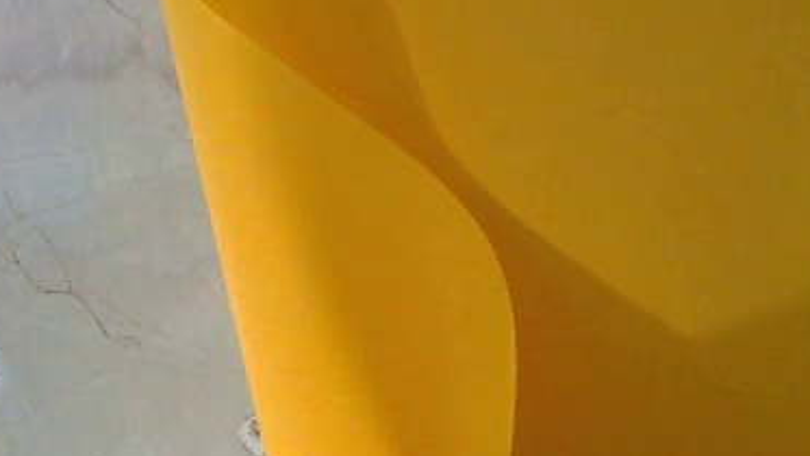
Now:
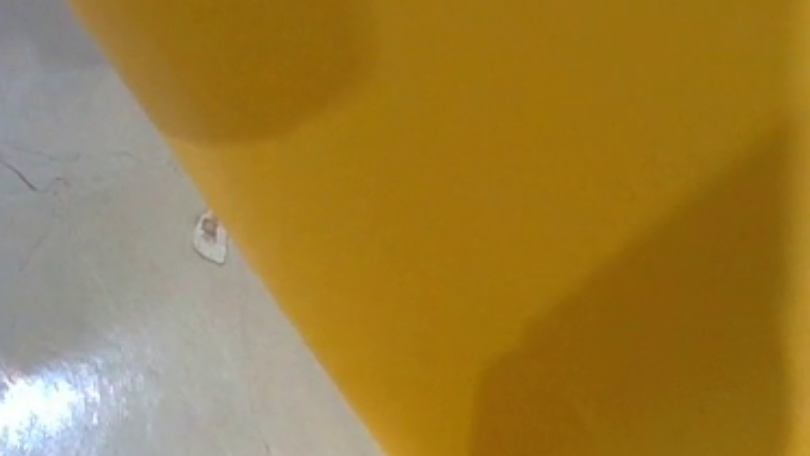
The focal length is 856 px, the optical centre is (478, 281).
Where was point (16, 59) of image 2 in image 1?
[126, 240]
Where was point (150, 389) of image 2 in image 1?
out of view
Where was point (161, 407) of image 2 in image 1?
out of view
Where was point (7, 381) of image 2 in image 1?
out of view
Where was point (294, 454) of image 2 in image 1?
out of view
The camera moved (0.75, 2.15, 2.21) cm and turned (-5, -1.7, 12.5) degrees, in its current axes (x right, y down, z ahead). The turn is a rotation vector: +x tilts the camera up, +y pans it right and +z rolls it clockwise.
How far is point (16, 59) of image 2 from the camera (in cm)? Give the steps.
Same point in image 1: (126, 240)
Lens distortion: small
Without the rotation = (126, 240) rotated by (5, 1.7, -12.5) degrees = (145, 240)
Shift in y = 240 - 59 = 181 px
Pixels from centre = 240 - 281 = -41 px
Depth = (focal length × move down - pixels from centre × move ahead) / shift = (856 × 2.15 - (-41) × 2.21) / 181 = (1840.4 - (-90.61)) / 181 = 1931.01 / 181 = 10.7 cm
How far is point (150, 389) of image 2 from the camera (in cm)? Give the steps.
Same point in image 1: out of view, so can't triangulate
Depth ≈ 12.1 cm
